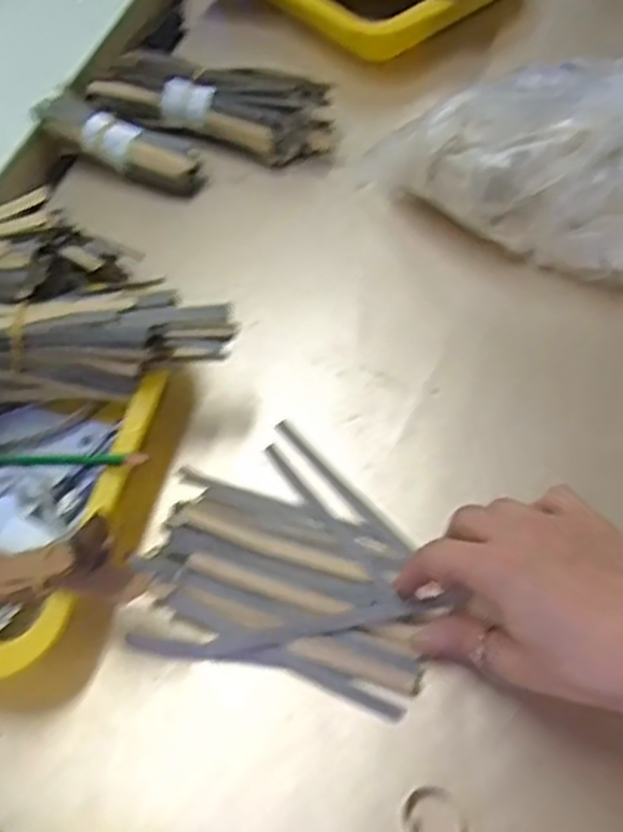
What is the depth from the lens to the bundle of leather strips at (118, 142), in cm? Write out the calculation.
Edges: (35, 107), (203, 183)
Actual size parallel to the image plane ≈ 14.7 cm
Apparent size = √((203 − 35)² + (183 − 107)²) = 184 px
Focal length ≈ 840 px
Distance = focal length × actual size / apparent size = 840 × 14.7 / 184 = 67.1 cm
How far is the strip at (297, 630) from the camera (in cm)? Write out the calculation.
Edges: (133, 647), (461, 602)
Actual size parallel to the image plane ≈ 17.4 cm
Apparent size = √((461 − 133)² + (647 − 602)²) = 331 px
Distance = focal length × actual size / apparent size = 840 × 17.4 / 331 = 44.2 cm
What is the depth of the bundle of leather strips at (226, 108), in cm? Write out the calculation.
Edges: (91, 82), (337, 139)
Actual size parallel to the image plane ≈ 20.4 cm
Apparent size = √((337 − 91)² + (139 − 82)²) = 253 px
Distance = focal length × actual size / apparent size = 840 × 20.4 / 253 = 67.7 cm
